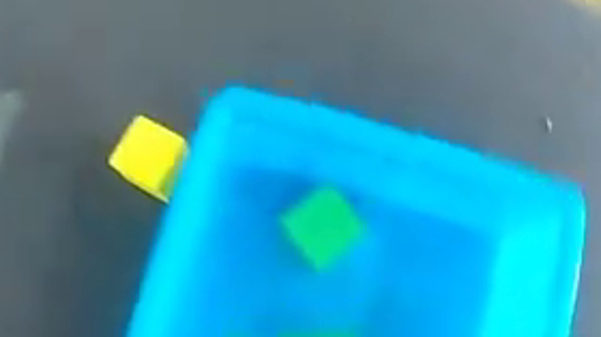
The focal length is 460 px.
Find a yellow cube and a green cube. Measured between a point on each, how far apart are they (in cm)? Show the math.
Yellow cube: pixel (147, 157), depth ≈ 21.0 cm
Green cube: pixel (325, 224), depth ≈ 20.4 cm
Offset in the image plane ≈ 9.3 cm
Depth offset = 21.0 - 20.4 = 0.6 cm
Distance = √(offset in the image plane² + depth offset²) = √(9.3² + 0.6²) = 9.3 cm
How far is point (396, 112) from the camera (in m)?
0.25
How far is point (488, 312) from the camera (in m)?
0.23
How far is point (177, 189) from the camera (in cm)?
16.7
